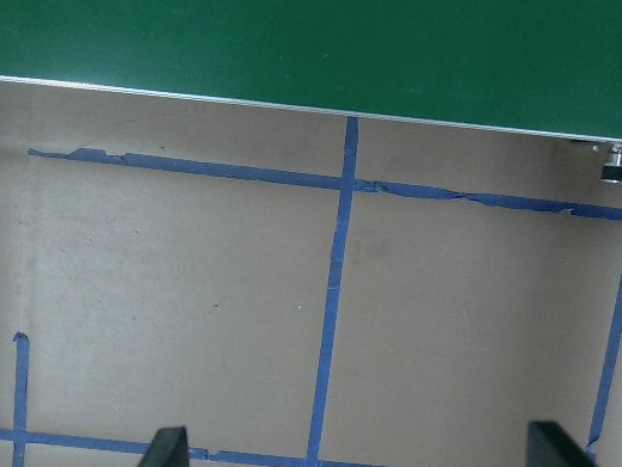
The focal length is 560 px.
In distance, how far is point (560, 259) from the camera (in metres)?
0.45

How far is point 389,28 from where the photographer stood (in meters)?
0.36

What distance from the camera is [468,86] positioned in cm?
36.2

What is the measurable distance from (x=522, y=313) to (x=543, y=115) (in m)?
0.17

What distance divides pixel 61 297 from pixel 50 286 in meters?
0.01

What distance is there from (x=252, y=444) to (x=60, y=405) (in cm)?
16.4

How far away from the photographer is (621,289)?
456 millimetres

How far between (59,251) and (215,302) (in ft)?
0.43

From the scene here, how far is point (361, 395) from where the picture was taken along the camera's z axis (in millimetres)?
465

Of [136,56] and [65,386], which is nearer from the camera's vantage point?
[136,56]

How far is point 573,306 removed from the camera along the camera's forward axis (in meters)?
0.46

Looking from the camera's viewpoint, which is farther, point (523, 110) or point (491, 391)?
point (491, 391)

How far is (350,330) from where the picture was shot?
457 mm

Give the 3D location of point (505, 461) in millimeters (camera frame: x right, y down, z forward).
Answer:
(167, 196, 475)

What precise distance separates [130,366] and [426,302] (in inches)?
9.82

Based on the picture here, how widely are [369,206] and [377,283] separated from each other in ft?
0.21

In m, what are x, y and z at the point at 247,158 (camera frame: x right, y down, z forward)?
(-0.050, -0.059, 0.437)

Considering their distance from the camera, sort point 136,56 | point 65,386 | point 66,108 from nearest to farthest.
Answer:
point 136,56 < point 66,108 < point 65,386

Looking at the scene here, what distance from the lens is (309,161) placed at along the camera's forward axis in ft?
1.44

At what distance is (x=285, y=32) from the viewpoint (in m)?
0.36

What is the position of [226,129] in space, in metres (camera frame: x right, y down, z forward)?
(-0.066, -0.081, 0.434)

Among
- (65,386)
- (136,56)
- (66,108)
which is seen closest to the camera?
(136,56)
